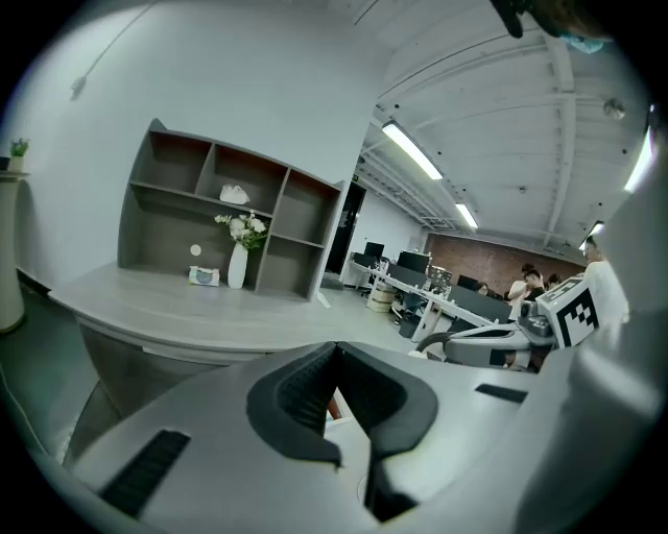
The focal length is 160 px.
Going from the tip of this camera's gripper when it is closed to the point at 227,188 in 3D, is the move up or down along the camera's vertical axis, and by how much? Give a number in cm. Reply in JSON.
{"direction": "up", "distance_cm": 34.6}

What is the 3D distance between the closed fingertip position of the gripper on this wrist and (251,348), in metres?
0.34

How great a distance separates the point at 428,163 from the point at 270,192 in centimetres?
210.4

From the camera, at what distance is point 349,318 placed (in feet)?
7.84

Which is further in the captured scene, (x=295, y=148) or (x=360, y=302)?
(x=360, y=302)

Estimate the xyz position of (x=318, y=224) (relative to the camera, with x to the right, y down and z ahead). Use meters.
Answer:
(-0.085, -0.225, 0.789)

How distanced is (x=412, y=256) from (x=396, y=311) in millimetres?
1059

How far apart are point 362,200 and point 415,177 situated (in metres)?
1.38

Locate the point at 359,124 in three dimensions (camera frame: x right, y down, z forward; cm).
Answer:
(14.3, -85.9, 73.9)

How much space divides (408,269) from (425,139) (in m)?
2.03

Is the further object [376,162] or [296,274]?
[376,162]

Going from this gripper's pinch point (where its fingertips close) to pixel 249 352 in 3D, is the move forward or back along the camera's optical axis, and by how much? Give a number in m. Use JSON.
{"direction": "forward", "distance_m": 0.222}

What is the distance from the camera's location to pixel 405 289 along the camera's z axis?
2.48 m

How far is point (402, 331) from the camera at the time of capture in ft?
7.57

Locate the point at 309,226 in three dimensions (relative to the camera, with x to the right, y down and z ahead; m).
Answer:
(-0.131, -0.210, 0.772)

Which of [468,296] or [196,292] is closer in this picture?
[196,292]

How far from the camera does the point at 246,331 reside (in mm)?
389

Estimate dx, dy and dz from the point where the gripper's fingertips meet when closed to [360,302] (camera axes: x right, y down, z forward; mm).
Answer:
(527, 685, 3185)

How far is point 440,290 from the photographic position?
2.18 meters

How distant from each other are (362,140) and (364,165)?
8.624ft

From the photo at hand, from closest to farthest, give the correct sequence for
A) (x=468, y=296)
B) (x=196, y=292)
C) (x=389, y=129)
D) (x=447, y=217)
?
(x=196, y=292)
(x=389, y=129)
(x=468, y=296)
(x=447, y=217)

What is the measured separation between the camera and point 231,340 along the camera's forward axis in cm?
33.0

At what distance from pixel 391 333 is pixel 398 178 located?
9.933ft

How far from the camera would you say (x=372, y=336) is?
6.714 feet

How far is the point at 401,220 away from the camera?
4.43 metres

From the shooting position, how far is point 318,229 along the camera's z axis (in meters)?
0.79

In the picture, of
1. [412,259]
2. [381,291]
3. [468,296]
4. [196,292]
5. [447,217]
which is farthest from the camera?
[447,217]
